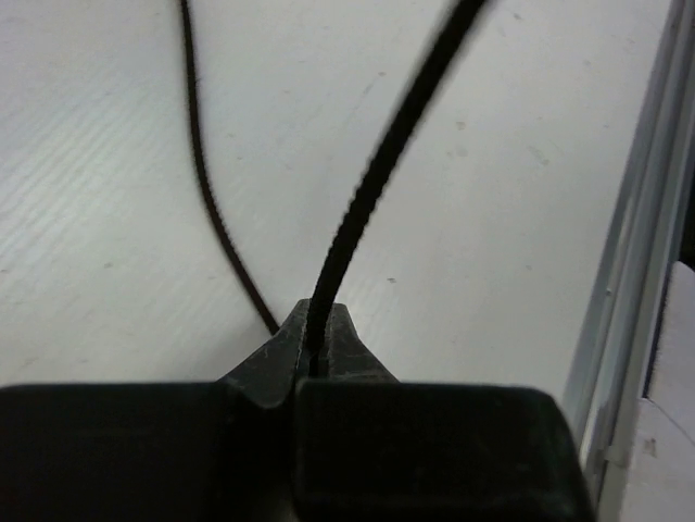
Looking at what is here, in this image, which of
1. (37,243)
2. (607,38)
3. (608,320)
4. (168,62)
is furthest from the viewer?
(607,38)

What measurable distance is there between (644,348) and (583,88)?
160 mm

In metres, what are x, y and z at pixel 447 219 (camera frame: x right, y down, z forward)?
(0.052, -0.022, 0.203)

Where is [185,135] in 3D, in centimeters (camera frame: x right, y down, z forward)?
(-6.1, -5.2, 16.9)

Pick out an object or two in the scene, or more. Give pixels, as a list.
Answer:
- cord (380, 174)

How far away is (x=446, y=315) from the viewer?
0.622 feet

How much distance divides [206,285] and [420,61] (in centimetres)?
16.1

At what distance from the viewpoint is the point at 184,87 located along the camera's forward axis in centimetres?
17.4

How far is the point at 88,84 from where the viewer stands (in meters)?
0.161

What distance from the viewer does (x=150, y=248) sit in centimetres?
15.4

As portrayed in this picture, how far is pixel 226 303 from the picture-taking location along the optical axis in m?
0.158

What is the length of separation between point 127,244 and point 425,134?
14.4 centimetres

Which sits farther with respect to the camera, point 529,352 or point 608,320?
point 608,320

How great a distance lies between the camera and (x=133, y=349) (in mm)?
144

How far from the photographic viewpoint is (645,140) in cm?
28.1

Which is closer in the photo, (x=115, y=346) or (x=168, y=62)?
(x=115, y=346)

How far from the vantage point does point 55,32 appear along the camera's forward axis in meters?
0.162

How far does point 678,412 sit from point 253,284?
0.229m
